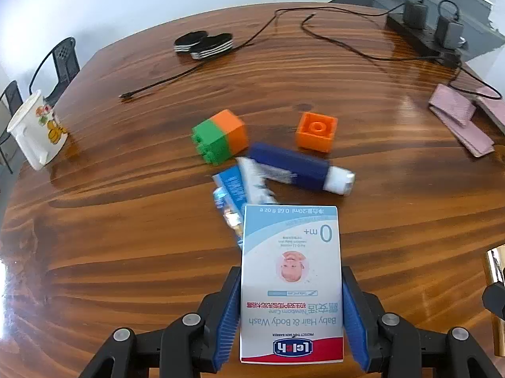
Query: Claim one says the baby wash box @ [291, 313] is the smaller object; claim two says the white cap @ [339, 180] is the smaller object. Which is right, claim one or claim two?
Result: claim two
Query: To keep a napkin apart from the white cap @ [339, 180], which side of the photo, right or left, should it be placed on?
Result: left
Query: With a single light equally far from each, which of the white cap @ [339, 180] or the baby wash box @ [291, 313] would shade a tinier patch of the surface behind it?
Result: the white cap
